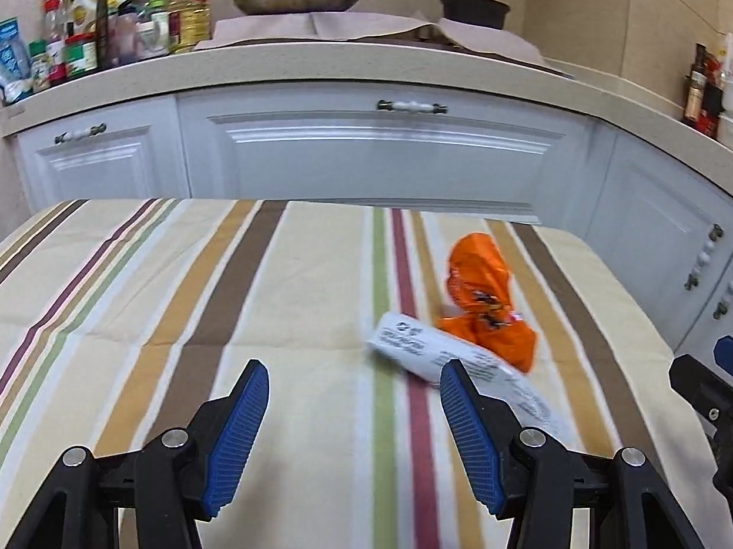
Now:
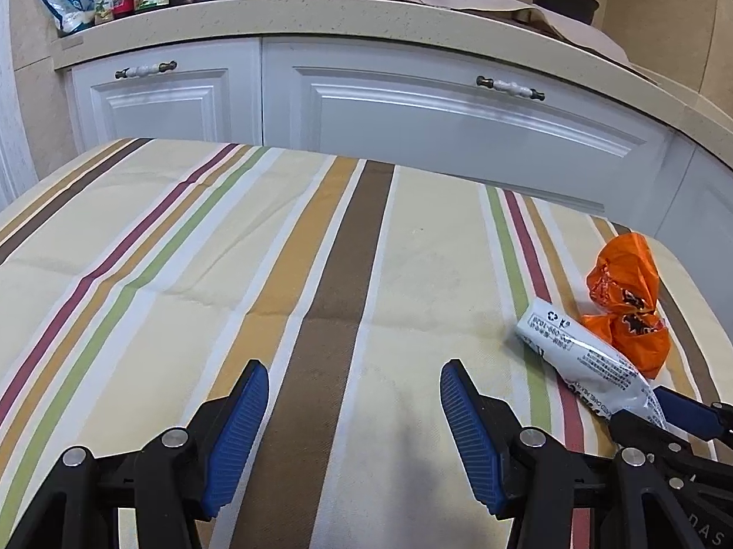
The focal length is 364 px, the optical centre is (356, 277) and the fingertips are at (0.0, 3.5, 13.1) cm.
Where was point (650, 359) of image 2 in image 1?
[509, 353]
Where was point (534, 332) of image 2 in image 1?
[384, 342]
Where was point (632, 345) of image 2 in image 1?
[491, 341]
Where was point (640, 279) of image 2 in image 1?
[487, 276]
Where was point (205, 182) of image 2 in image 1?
[126, 237]
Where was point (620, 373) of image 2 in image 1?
[480, 368]
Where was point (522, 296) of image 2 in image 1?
[384, 308]
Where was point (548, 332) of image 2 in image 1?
[398, 341]
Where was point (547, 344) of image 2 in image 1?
[398, 352]
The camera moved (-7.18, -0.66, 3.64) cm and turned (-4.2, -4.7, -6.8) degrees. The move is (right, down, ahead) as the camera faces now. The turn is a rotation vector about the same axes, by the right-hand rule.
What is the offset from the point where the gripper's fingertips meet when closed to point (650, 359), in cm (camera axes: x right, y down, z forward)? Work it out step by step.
In image 1: (509, 353)
Lens distortion: too large to triangulate
Estimated depth: about 15.9 cm
Right of the camera: about 17.5 cm
Down from the camera: about 4.9 cm
From the fingertips = (right, down, depth) - fingertips = (17.5, 4.9, 15.9) - (0.0, 3.5, 13.1) = (17.5, 1.4, 2.8) cm
Would the fingertips close on that exact spot? no
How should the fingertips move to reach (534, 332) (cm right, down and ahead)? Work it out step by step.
In image 1: (384, 342)
Lens distortion: too large to triangulate
Estimated depth: about 17.6 cm
Right of the camera: about 9.5 cm
Down from the camera: about 2.9 cm
From the fingertips = (right, down, depth) - fingertips = (9.5, 2.9, 17.6) - (0.0, 3.5, 13.1) = (9.5, -0.6, 4.5) cm
Would the fingertips close on that exact spot? no
